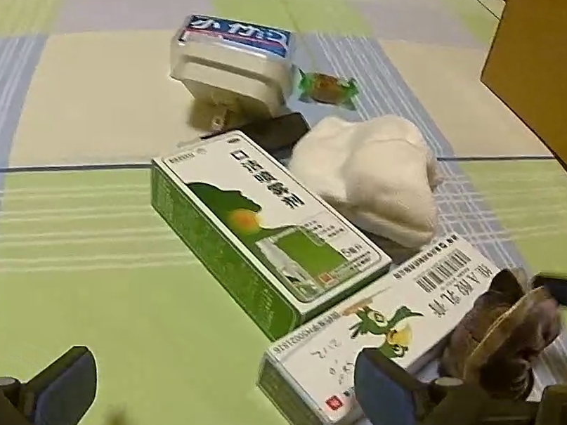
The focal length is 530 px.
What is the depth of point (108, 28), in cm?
40.7
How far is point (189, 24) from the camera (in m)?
0.359
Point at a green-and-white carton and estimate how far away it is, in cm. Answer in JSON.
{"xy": [265, 223], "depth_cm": 23.1}
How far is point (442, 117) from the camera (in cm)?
36.9
